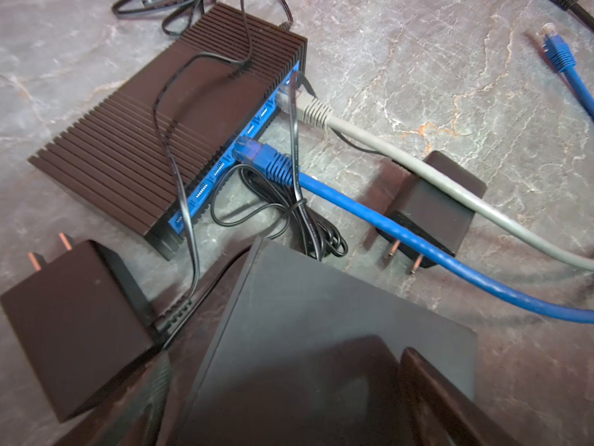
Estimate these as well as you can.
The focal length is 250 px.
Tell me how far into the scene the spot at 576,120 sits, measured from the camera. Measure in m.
0.22

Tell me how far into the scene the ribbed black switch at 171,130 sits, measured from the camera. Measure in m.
0.12

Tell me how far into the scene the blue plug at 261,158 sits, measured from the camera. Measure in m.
0.13

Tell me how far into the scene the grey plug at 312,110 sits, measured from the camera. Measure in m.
0.14

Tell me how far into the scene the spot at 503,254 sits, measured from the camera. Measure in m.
0.16

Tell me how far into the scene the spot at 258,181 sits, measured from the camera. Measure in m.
0.13

